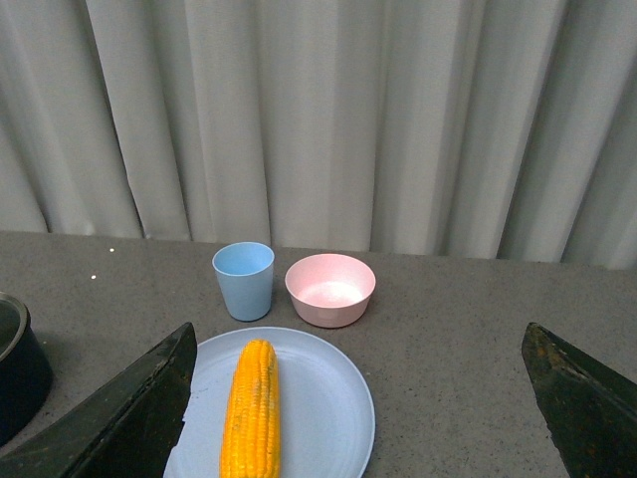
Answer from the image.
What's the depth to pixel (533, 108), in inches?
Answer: 20.8 in
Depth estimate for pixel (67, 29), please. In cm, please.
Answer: 52.0 cm
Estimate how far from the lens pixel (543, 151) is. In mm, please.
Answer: 583 mm
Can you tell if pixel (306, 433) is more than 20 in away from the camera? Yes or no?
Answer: no
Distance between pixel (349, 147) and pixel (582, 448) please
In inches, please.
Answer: 20.9 in
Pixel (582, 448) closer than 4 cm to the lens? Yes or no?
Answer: no
